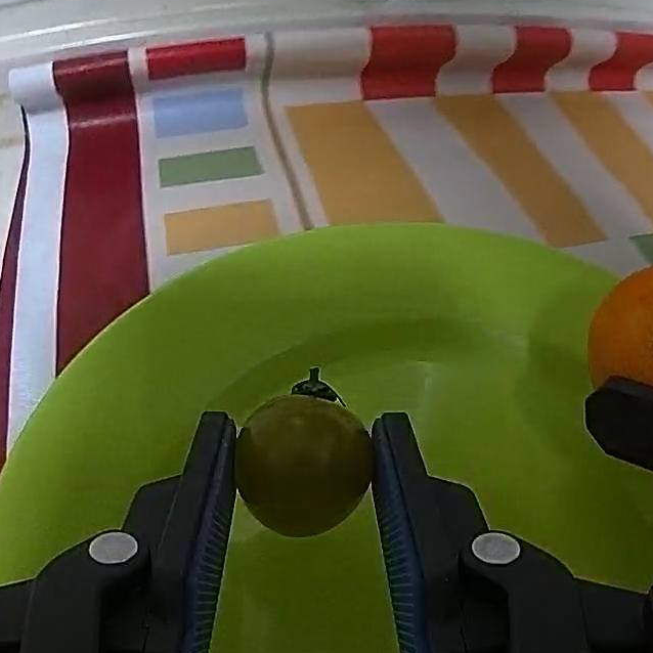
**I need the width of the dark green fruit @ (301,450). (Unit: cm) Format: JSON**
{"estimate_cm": 2.6}

